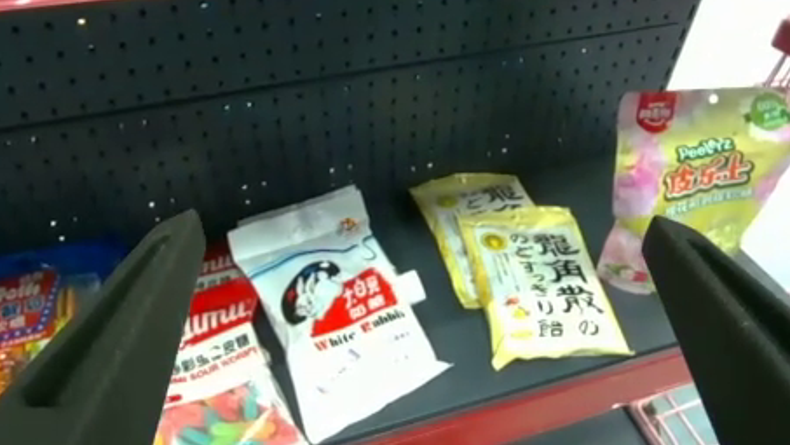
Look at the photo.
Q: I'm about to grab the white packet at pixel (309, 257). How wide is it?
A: 124 millimetres.
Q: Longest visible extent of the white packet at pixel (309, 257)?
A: 215 millimetres.
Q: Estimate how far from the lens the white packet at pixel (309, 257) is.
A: 553 millimetres.
